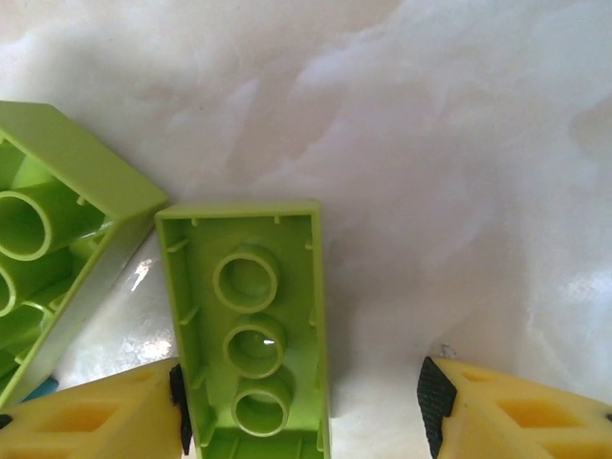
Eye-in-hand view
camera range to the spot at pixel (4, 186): 8.0 cm
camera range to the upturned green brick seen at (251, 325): 8.2 cm
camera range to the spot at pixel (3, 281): 7.6 cm
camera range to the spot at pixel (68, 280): 8.3 cm
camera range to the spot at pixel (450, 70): 7.3 cm
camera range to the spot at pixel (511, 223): 8.0 cm
